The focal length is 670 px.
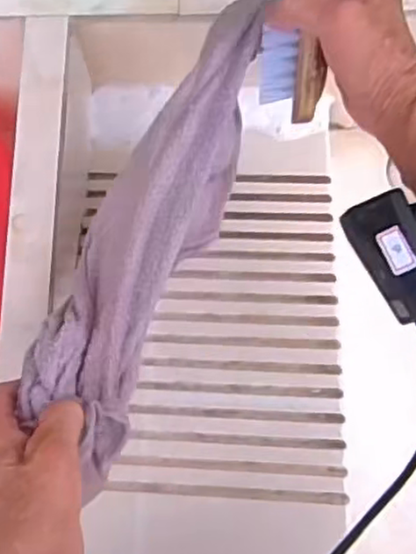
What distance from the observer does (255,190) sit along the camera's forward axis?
619 millimetres

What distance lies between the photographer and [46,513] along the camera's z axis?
30.9 centimetres

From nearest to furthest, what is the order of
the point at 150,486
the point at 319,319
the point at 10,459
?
the point at 10,459 → the point at 150,486 → the point at 319,319

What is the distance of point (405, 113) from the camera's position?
1.266 feet

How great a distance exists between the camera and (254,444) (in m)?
0.51

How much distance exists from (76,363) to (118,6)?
31.9 cm

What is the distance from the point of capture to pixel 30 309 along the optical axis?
0.48 m

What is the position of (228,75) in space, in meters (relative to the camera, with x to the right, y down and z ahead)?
(0.011, -0.123, 0.426)

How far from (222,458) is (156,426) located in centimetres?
5.5

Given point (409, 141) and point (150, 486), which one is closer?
point (409, 141)

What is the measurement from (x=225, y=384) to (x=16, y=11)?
13.75 inches

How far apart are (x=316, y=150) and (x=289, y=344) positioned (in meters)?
0.20

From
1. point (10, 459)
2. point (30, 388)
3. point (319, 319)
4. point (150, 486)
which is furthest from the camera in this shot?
point (319, 319)

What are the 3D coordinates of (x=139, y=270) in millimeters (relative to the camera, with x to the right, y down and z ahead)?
(-40, -3, 390)

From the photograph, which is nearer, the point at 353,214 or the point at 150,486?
the point at 353,214

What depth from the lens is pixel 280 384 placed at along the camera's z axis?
53.3 cm

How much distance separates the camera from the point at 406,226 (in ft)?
1.23

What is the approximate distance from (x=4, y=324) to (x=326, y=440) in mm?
254

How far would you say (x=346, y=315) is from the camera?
56.2cm

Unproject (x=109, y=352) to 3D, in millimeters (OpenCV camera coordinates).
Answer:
(-56, 43, 370)

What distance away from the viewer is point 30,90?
0.53 m

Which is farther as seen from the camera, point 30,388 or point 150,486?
point 150,486

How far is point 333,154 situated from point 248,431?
275 mm
